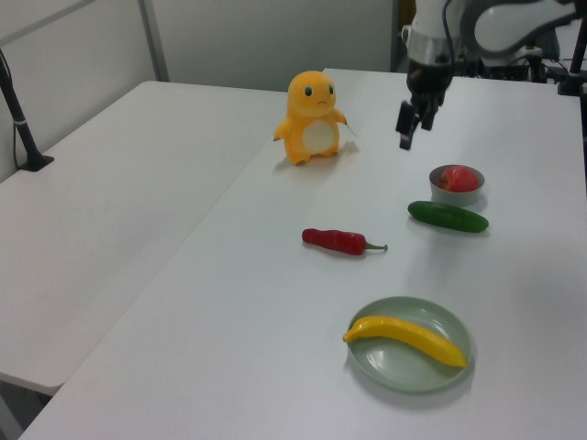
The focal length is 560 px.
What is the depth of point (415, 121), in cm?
101.8
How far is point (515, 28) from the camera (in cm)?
79.4
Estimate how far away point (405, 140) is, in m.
1.036
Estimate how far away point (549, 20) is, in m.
0.787
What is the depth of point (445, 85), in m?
0.989
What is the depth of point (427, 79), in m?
0.970
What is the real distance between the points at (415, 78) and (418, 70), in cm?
1.7
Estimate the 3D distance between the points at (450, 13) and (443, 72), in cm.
10.7
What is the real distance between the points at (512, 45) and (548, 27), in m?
0.053
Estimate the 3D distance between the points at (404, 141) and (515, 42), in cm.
28.0
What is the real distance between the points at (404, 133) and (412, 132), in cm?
2.0
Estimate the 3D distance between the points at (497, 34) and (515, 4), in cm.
4.4
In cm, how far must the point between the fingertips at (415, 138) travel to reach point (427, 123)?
4.6
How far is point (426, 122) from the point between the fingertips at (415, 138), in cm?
4.7
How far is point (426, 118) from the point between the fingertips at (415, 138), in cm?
5.0
